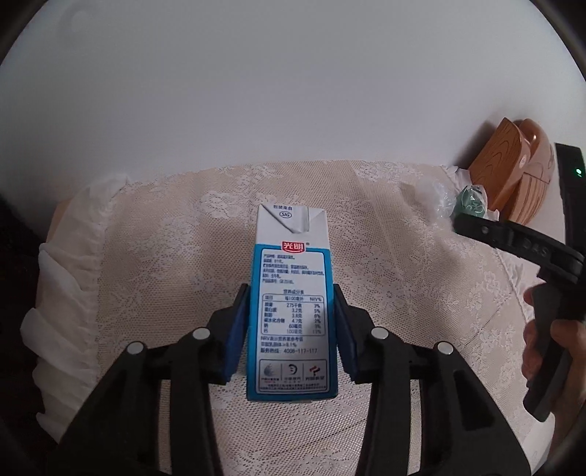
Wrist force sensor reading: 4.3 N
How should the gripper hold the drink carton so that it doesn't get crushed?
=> Gently, by its sides
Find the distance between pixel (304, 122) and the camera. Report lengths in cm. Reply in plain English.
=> The distance from the camera to pixel (304, 122) is 23.5 cm.
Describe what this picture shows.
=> A carton lies on a patterned cloth between two dark gripper fingers, with another ribbed dark gripper and part of a hand at the right.
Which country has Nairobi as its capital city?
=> Nairobi is the capital of Kenya.
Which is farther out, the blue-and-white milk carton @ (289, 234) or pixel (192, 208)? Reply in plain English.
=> In terms of distance to the camera, between the blue-and-white milk carton @ (289, 234) and pixel (192, 208) the larger belongs to pixel (192, 208).
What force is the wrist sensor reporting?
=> 4.3 N
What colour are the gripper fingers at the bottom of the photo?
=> Black
